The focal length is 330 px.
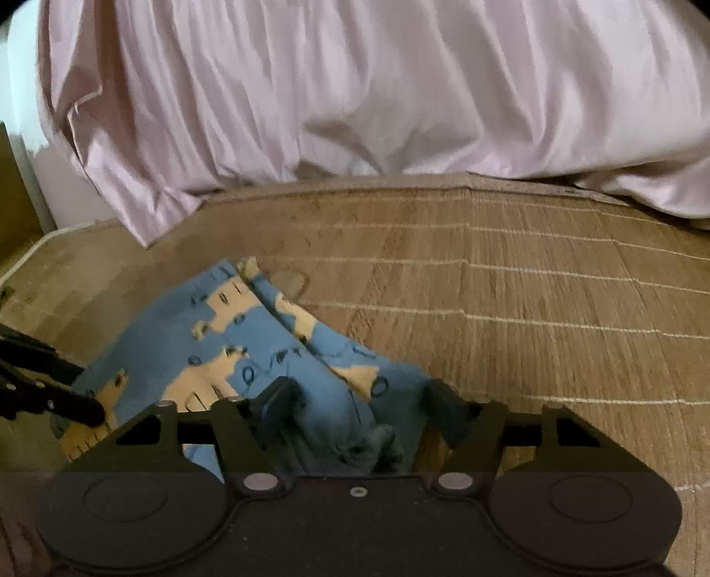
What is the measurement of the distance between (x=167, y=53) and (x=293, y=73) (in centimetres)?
23.6

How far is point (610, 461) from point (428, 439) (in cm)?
12.1

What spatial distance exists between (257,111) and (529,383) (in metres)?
0.541

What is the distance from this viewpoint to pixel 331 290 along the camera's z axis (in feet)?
0.950

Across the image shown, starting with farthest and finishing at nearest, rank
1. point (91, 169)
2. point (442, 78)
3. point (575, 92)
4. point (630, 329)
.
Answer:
point (91, 169) > point (442, 78) > point (575, 92) > point (630, 329)

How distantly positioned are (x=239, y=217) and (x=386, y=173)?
0.751 ft

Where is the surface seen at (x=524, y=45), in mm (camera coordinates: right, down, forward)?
(192, -307, 260)

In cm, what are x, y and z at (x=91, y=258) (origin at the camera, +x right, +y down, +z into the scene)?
(-57.0, -10.2, 52.7)

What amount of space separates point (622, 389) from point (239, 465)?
0.723 feet

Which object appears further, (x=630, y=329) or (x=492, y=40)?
(x=492, y=40)

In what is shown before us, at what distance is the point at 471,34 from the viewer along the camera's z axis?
276 millimetres

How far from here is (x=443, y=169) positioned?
0.436 m

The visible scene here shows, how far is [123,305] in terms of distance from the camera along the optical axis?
347mm

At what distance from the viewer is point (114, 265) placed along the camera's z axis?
0.457 m

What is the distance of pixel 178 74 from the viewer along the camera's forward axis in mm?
392

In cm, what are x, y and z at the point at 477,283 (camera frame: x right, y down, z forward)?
(9.6, -2.0, 26.2)

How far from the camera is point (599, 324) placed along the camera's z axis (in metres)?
0.203

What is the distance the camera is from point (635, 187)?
0.928 ft

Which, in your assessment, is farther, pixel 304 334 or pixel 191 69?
pixel 191 69

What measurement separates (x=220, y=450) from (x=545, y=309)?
0.781ft

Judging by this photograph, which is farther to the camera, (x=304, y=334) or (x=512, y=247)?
(x=512, y=247)

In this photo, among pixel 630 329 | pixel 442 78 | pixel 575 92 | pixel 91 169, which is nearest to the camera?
pixel 630 329

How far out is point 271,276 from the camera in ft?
1.060
